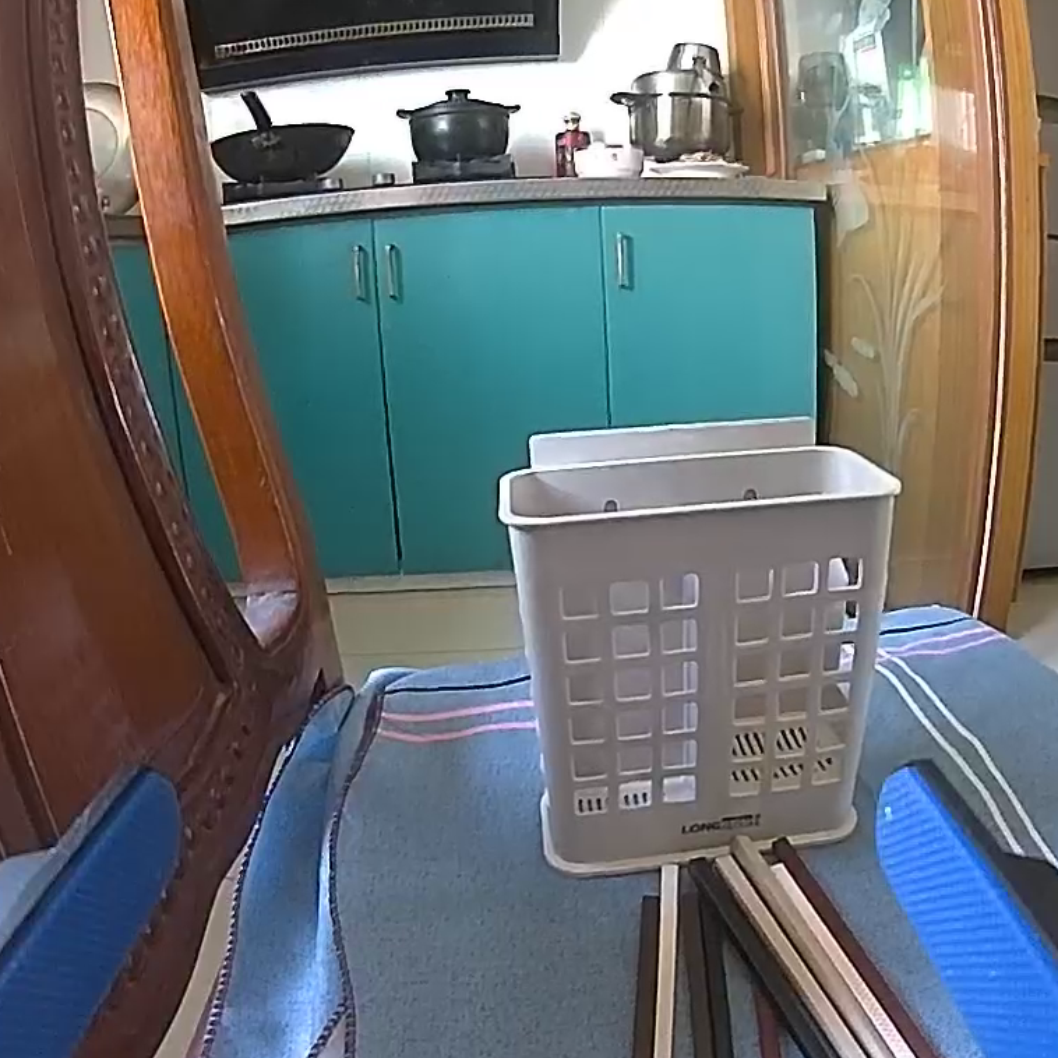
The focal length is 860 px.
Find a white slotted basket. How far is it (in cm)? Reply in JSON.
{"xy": [697, 596], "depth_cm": 30.8}
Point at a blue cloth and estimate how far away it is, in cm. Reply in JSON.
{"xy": [418, 1037], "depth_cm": 26.1}
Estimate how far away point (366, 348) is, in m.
1.643
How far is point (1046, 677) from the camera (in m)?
0.420
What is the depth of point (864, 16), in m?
1.286
